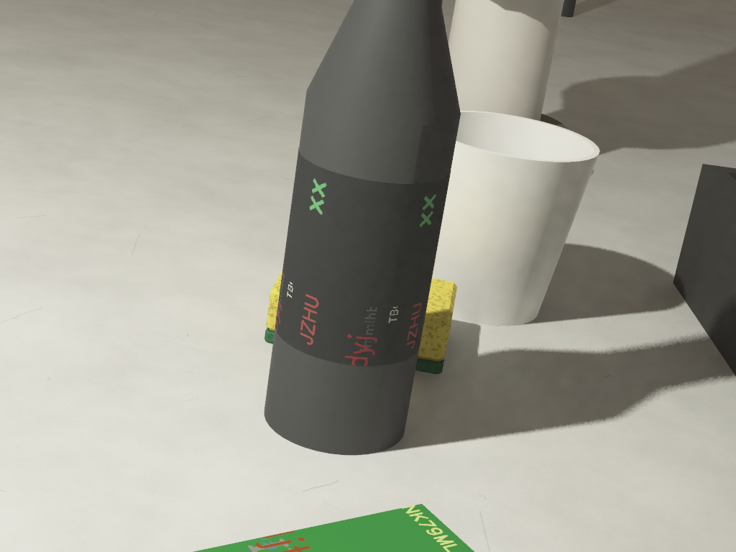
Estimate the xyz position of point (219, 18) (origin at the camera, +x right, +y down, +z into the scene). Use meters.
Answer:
(-0.156, -0.271, 1.354)

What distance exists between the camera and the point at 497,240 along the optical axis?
25.34 inches

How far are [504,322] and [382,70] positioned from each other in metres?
0.234

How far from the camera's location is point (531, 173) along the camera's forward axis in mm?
626

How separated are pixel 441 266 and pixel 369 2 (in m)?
0.220

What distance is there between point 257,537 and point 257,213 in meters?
0.355

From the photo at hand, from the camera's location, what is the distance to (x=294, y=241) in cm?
50.0

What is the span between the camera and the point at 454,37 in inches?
36.19

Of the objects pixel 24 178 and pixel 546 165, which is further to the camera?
pixel 24 178

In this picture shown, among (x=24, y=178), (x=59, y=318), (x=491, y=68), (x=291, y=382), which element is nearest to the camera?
(x=291, y=382)

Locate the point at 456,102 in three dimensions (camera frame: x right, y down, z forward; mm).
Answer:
(34, -66, 488)

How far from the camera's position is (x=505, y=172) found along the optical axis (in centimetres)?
62.5

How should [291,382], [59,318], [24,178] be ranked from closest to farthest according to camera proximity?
[291,382]
[59,318]
[24,178]

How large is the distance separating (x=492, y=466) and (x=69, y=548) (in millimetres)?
179

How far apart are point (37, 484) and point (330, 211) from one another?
146 millimetres

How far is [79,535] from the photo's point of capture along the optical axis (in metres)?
0.437

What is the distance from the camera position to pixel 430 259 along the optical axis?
0.504m

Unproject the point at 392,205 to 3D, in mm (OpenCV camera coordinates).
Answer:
(9, -26, 479)

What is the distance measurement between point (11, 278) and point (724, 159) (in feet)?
2.206

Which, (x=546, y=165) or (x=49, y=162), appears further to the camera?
(x=49, y=162)

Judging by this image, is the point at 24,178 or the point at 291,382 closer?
the point at 291,382

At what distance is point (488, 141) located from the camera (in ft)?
2.317

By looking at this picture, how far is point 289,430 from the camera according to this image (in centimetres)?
51.9
